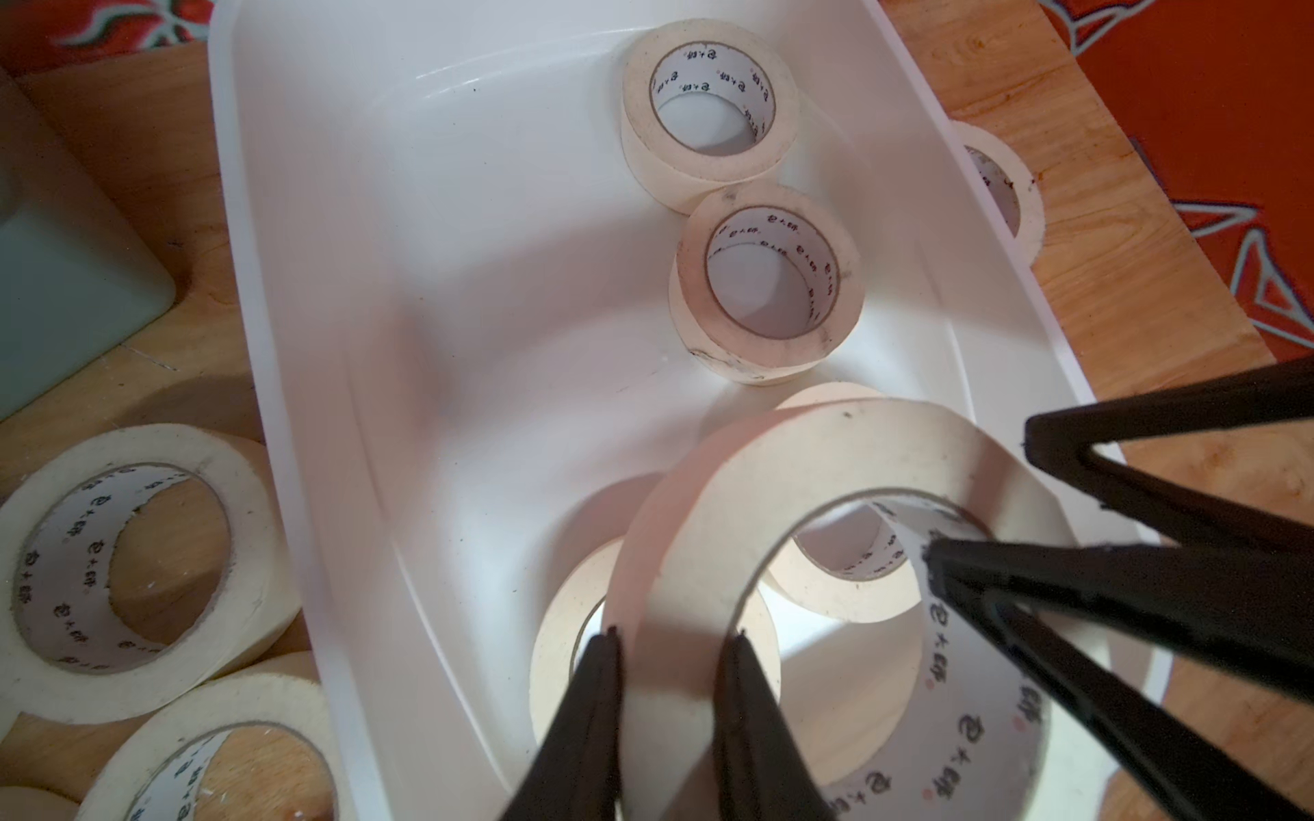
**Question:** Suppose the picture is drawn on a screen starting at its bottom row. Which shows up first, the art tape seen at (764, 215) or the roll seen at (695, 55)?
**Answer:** The art tape.

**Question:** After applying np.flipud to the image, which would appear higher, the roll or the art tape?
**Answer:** The art tape.

